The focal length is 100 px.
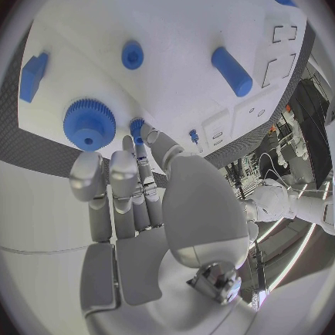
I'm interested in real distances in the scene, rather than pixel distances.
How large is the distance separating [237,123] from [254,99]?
0.194 ft

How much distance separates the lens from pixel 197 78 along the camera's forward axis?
0.087 metres

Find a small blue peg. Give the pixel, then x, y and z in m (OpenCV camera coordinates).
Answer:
(136, 126), at (-0.038, -0.040, 0.119)

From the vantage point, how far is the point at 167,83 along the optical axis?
0.087m

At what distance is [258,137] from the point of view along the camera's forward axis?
0.367 metres

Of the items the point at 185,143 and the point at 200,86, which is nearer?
the point at 200,86

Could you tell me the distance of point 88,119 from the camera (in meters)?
0.080

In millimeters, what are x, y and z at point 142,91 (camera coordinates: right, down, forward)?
(-24, -57, 87)

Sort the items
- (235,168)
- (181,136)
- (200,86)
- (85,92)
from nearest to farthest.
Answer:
(85,92)
(200,86)
(181,136)
(235,168)

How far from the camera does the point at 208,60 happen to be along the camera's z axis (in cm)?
7.0

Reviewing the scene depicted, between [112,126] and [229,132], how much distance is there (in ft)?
0.782

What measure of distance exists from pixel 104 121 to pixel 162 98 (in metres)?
0.065

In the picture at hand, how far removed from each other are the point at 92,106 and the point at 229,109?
0.639 ft

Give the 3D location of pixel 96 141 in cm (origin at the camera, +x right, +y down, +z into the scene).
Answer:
(-7.9, -2.3, 9.8)

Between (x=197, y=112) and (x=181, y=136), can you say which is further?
(x=181, y=136)

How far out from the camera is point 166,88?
0.302 ft

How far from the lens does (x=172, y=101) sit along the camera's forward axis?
0.366ft

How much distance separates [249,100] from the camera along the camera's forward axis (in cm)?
13.8
